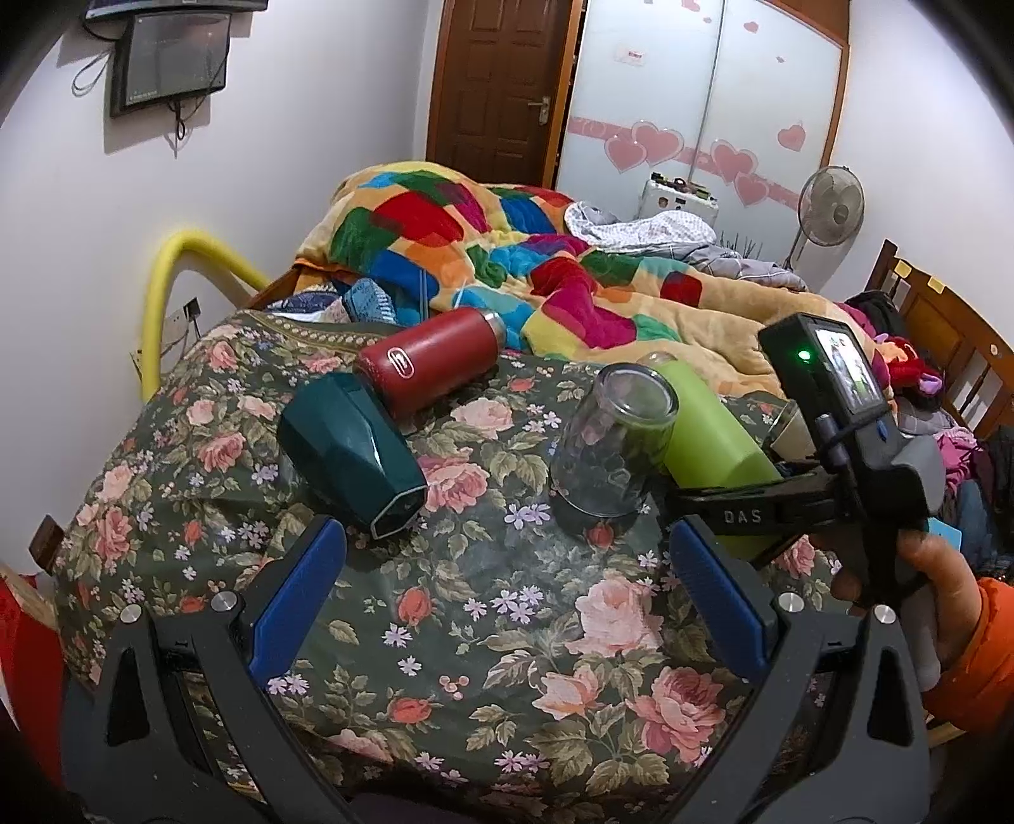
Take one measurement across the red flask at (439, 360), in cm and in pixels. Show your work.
Actual span ≈ 5.7 cm
Endpoints: (419, 324), (455, 388)
Span in pixels = √((455 − 419)² + (388 − 324)²) = 73 px
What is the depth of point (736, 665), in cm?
6.3
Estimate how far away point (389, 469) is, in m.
0.20
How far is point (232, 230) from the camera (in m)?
1.02
